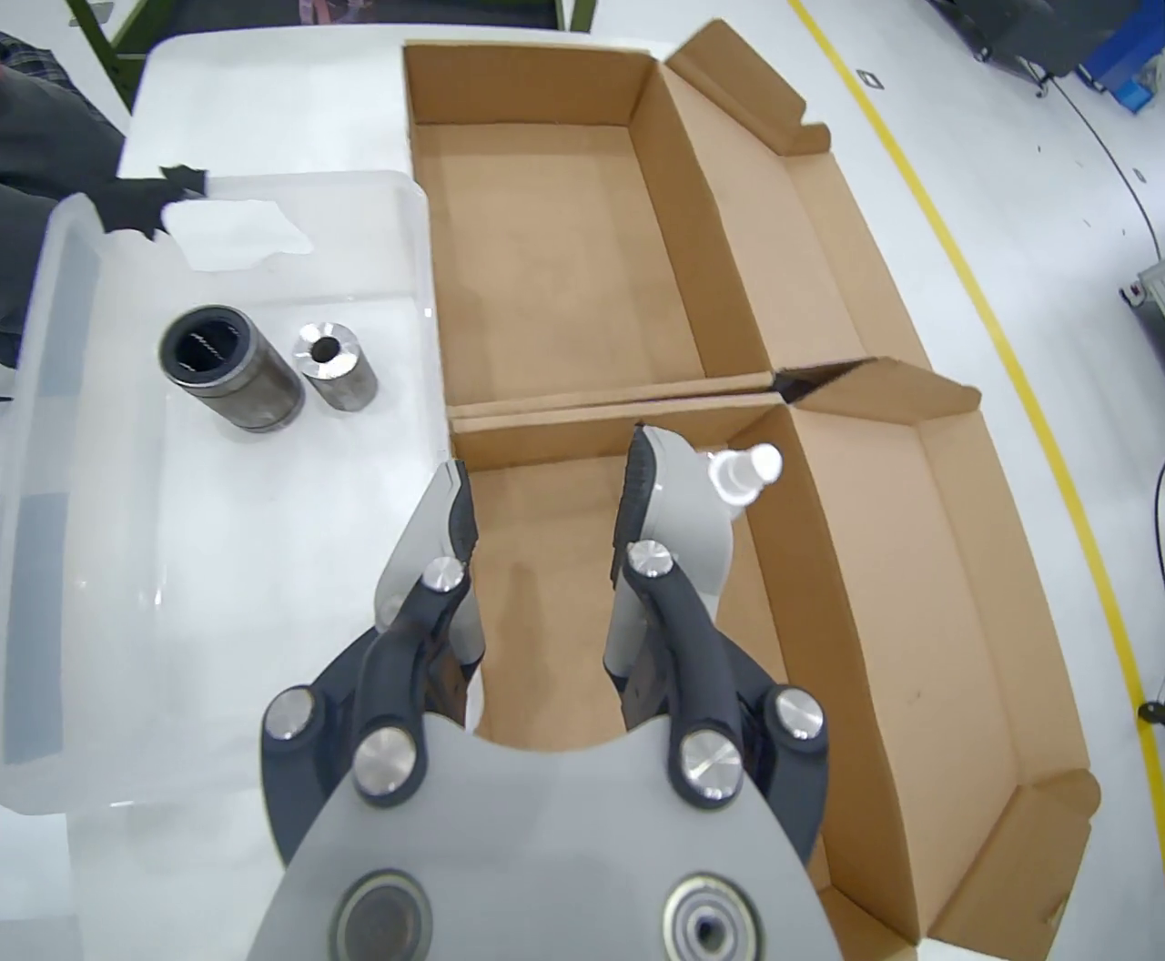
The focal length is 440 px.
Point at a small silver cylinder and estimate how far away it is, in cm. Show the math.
Position in the image: (329, 355)
Edges: (313, 385), (359, 345)
Size in the image = √((359 − 313)² + (385 − 345)²) = 61 px
Real size ≈ 3.6 cm
Depth = focal length × real size ÷ size in the image = 440 × 3.6 ÷ 61 = 26.0 cm
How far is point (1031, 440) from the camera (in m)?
1.255
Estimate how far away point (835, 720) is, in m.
0.258
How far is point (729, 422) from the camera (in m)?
0.294
